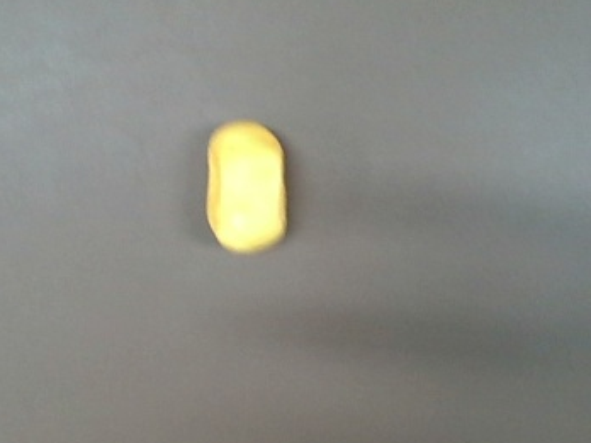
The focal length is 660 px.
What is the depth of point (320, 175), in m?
0.483
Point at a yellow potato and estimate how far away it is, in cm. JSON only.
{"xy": [247, 160], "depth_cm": 43.6}
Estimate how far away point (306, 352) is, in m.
0.510
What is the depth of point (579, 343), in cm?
50.0
